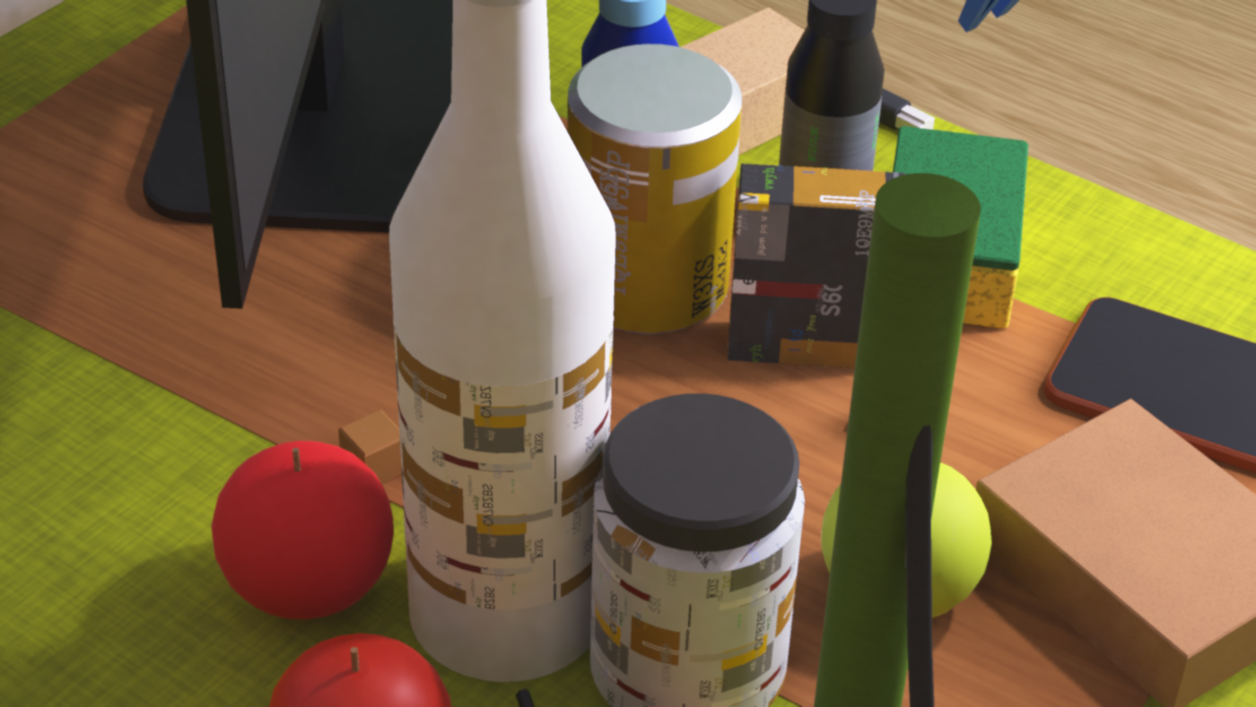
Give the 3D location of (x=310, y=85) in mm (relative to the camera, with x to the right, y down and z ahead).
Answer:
(-154, -130, 1117)

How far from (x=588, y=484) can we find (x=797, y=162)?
28.1 cm

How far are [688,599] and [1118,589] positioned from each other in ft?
0.589

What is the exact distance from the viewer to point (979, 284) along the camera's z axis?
3.329 feet

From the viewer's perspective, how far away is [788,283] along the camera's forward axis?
0.978 m

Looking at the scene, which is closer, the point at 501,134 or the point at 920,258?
the point at 920,258

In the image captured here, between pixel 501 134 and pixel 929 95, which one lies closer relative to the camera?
pixel 501 134

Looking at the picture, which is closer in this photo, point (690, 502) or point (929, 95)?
point (690, 502)

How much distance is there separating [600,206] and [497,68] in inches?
2.88

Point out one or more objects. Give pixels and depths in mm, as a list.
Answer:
- can (661, 178): 960 mm
- jar (694, 555): 785 mm

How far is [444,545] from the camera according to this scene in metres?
0.827

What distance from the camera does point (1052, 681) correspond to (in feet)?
2.870

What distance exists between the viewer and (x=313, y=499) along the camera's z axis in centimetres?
85.2

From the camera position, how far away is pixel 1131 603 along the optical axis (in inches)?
33.93

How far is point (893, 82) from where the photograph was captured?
2317 millimetres

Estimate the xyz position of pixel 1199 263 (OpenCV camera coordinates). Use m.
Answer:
(0.266, -0.042, 1.072)

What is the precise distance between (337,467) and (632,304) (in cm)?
19.0

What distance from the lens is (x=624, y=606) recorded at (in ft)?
2.660
